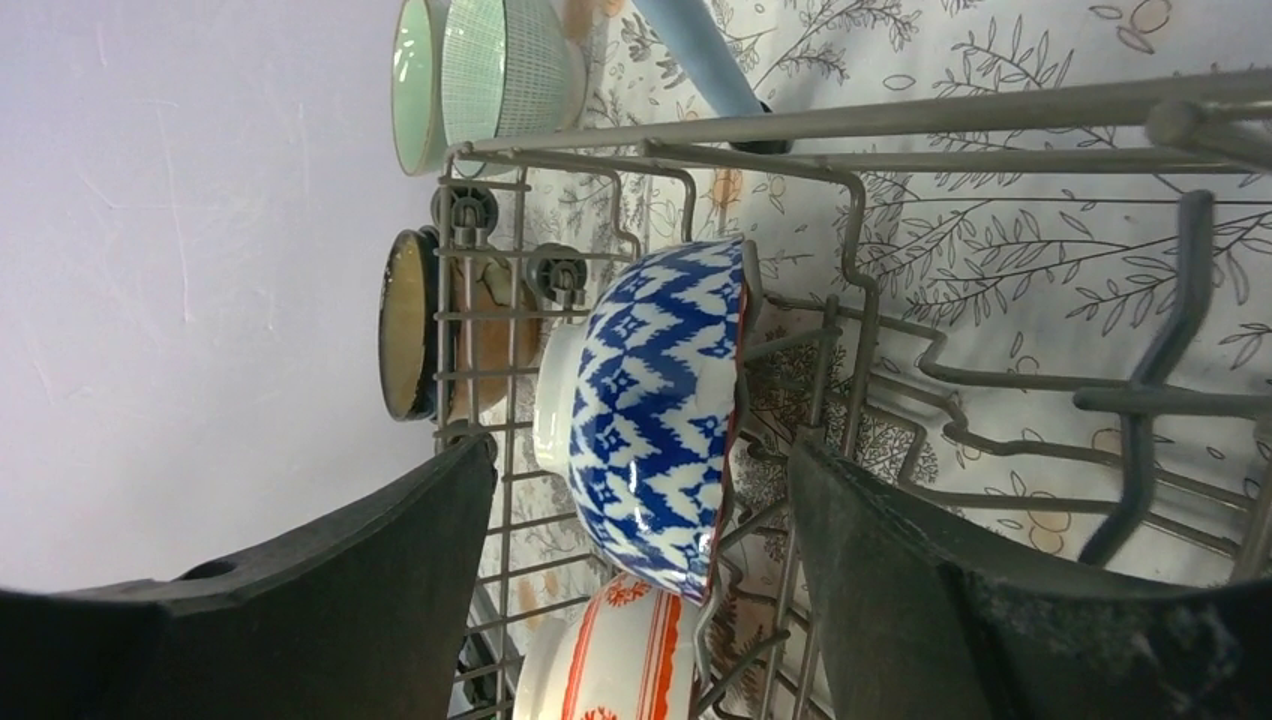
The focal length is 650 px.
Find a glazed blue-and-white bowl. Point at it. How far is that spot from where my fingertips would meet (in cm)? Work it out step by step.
Where the fingertips would meet: pixel (638, 447), depth ≈ 14.9 cm
Glazed blue-and-white bowl: pixel (647, 386), depth ≈ 16.1 cm
Forward = object depth − fingertip depth = 16.1 − 14.9 = 1.2 cm
Right of the fingertips ≈ 0.2 cm
Down from the fingertips ≈ -1.4 cm
Distance = √(forward² + right² + down²) = √(1.2² + 0.2² + (-1.4)²) = 1.9 cm
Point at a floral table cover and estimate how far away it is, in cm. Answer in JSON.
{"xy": [1022, 261], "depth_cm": 16.8}
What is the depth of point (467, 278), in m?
0.304
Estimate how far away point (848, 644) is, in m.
0.105
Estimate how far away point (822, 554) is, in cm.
11.9
